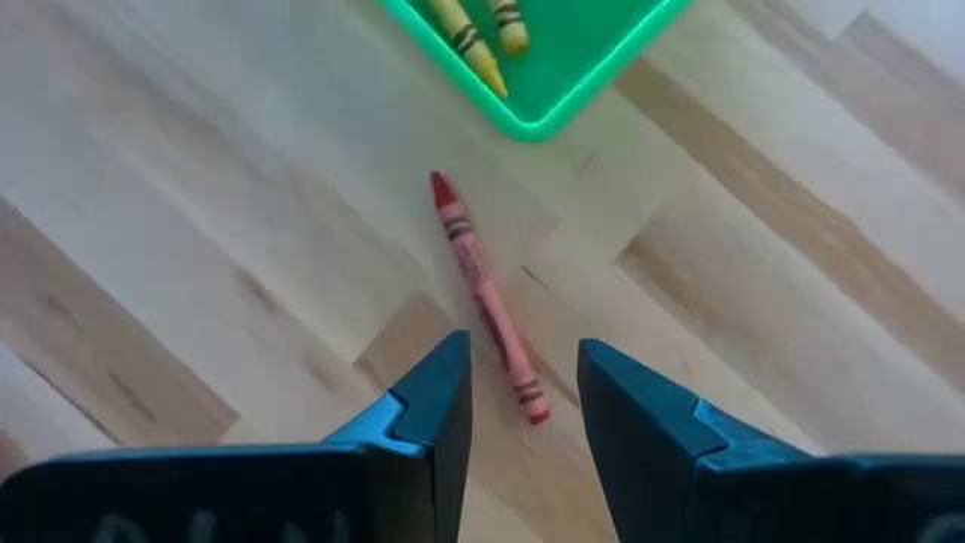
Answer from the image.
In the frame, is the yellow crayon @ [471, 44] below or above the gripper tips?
Above
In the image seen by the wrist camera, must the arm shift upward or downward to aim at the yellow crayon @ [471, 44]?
up
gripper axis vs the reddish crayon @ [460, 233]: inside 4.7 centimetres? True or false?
True
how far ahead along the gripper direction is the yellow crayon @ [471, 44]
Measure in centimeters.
7.5
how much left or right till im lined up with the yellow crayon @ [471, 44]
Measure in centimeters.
1.7 left
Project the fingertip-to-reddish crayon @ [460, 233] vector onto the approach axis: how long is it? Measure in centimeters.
7.0
